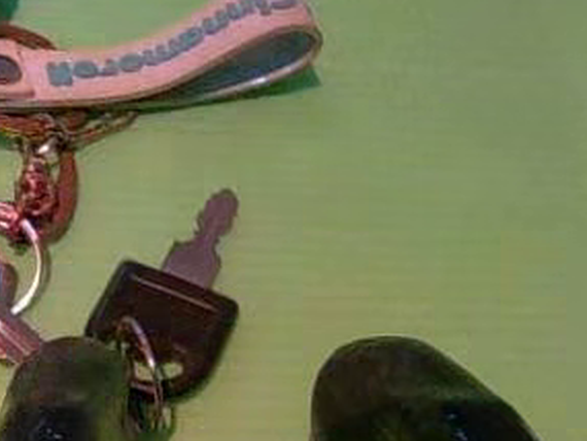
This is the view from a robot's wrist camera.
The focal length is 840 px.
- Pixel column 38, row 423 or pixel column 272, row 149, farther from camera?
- Pixel column 272, row 149.
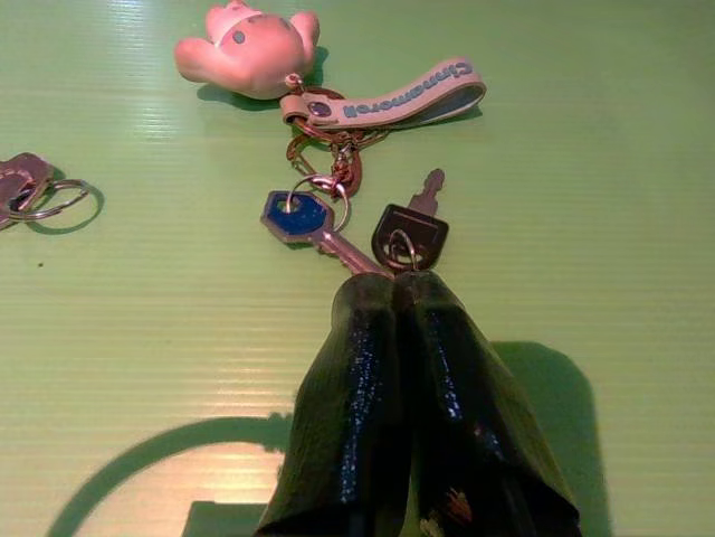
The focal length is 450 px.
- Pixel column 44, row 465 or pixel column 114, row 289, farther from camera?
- Pixel column 114, row 289.
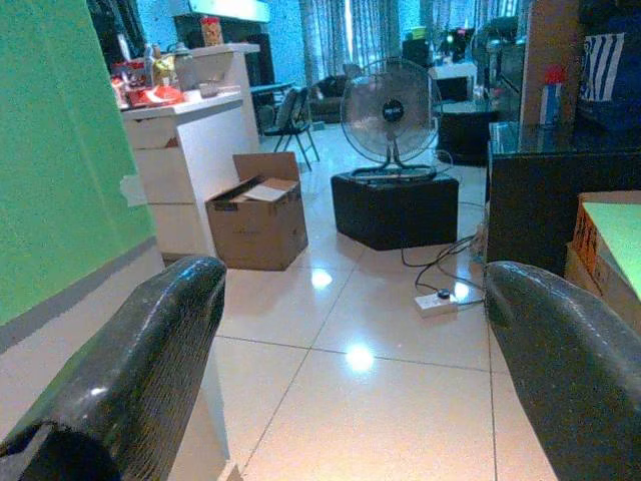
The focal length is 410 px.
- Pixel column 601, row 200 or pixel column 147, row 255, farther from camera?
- Pixel column 601, row 200.
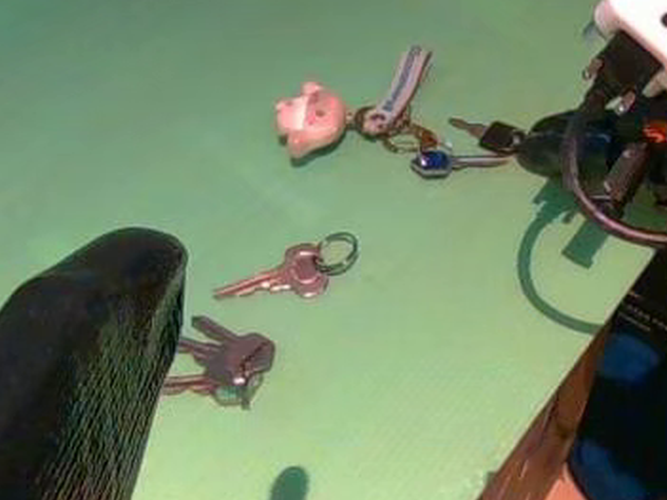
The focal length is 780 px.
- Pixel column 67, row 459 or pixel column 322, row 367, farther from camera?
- Pixel column 322, row 367.
